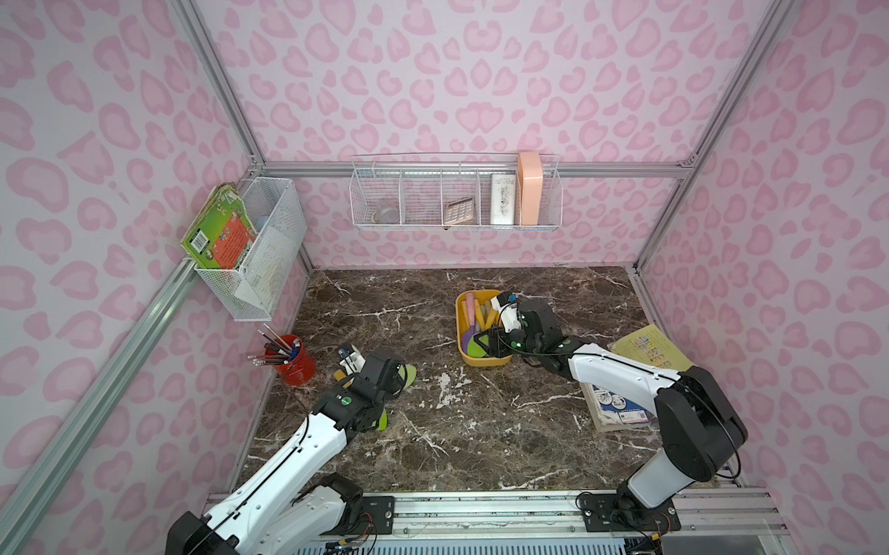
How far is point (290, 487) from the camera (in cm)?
46.0
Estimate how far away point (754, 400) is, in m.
0.821
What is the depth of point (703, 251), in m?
0.982
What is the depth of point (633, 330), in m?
1.060
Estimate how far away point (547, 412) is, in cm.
89.7
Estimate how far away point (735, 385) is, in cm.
87.0
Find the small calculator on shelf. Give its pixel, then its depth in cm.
(461, 210), 96.0 cm
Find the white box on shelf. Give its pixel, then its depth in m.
(503, 186), 0.936 m
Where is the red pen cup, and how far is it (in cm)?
(296, 365), 89.1 cm
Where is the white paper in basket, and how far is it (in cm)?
(270, 250), 87.1 cm
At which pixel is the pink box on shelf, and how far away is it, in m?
(531, 172), 0.828 m
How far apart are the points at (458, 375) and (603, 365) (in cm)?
46.5
